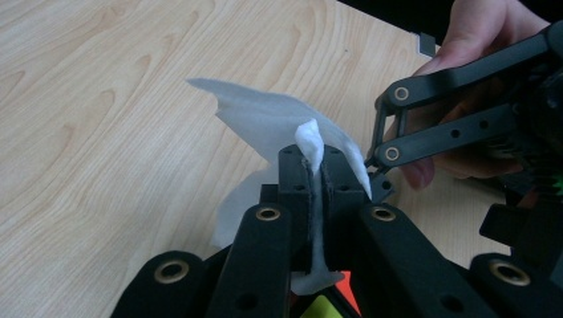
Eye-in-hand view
1. Find the distance between the surface at (562,191) and the camera. Give it in metres. Answer in JSON.
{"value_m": 0.103}
2. Say the depth of the surface at (122,13). Give it in metres. Answer in JSON.
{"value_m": 0.279}
3. How far from the camera would you say the surface at (320,163) is (metres)? Answer in JSON.
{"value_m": 0.094}
4. Please tell me the depth of the surface at (364,273) as seen from the camera. Give it in metres. Answer in JSON.
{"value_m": 0.069}
